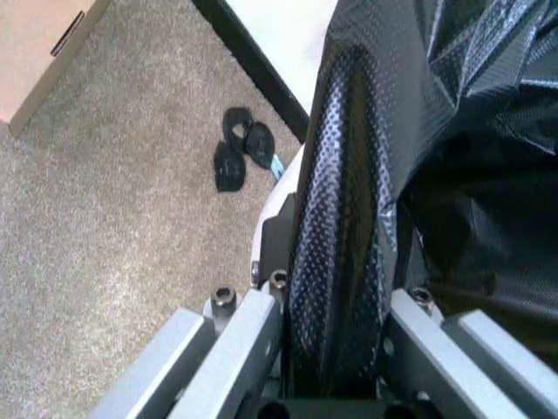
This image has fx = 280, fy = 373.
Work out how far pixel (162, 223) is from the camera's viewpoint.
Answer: about 39.6 centimeters
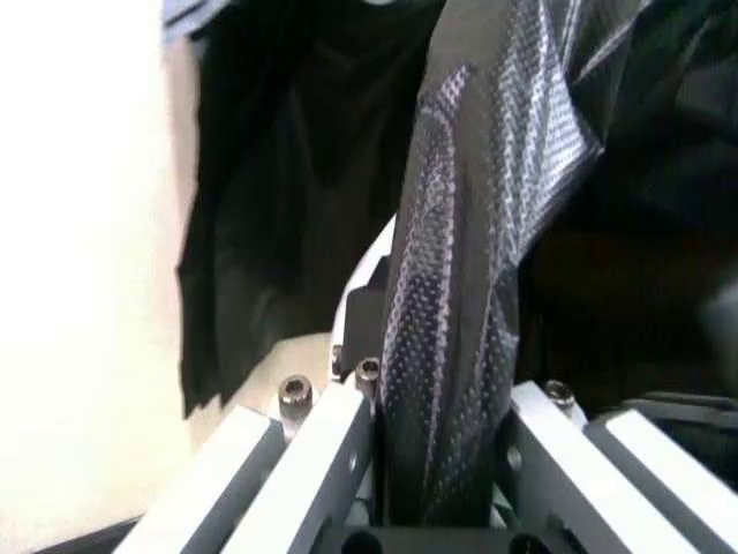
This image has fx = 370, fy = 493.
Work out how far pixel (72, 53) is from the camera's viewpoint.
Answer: about 26.6 centimeters
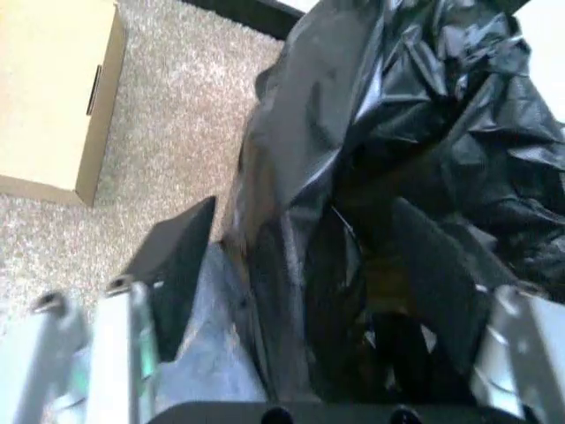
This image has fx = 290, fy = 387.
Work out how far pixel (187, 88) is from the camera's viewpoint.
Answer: about 40.7 centimeters
